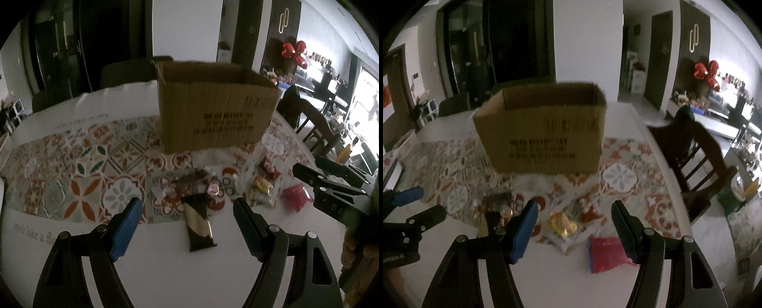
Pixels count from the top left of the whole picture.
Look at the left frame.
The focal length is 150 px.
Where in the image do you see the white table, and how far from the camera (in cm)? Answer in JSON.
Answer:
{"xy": [165, 272], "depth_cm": 16.0}

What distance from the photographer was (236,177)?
257mm

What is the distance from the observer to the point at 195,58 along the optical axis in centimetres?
111.8

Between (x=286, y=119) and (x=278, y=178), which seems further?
(x=286, y=119)

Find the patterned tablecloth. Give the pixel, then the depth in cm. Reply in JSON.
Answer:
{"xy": [90, 166], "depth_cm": 26.8}

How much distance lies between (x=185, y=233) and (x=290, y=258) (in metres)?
0.198

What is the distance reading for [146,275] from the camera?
0.154 meters

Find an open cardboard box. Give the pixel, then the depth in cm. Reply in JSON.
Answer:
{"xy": [213, 111], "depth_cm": 23.1}

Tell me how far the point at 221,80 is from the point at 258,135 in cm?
16.7

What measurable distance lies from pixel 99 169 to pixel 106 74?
1.730 feet

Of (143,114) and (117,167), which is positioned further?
(143,114)

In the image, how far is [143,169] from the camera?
0.271 metres

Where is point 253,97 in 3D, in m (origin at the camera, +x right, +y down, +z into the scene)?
(0.115, -0.112, 0.219)

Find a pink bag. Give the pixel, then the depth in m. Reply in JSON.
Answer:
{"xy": [296, 193], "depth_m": 0.223}

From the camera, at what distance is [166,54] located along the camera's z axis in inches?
40.91

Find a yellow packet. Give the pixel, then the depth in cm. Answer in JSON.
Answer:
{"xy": [261, 187], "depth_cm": 23.8}

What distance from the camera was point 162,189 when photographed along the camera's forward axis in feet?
0.760

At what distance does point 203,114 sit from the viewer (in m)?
0.233

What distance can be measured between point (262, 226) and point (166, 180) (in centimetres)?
20.4

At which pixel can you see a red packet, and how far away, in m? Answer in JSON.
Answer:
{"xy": [270, 169], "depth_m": 0.263}

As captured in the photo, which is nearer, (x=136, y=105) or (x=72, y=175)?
(x=72, y=175)

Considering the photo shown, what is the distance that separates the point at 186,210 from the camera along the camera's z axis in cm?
21.7

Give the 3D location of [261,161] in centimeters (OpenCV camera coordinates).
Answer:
(16.5, -0.1, 29.9)
